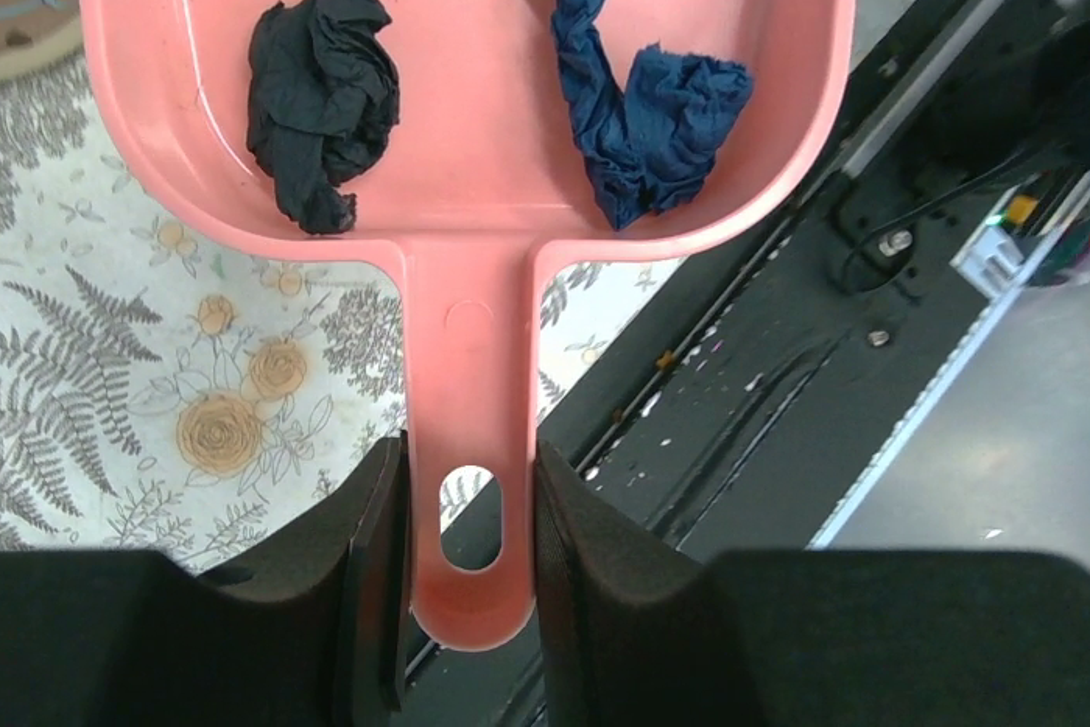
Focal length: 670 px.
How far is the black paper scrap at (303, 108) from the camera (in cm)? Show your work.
Actual size ≈ 3.1 cm
Opposite edges: (248, 108), (398, 110)
Apparent size = √((398 - 248)² + (110 - 108)²) = 150 px
Distance from the camera = focal length · actual size / apparent size = 670 · 3.1 / 150 = 13.8 cm
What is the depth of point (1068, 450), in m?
0.389
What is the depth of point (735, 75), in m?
0.134
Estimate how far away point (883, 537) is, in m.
0.369
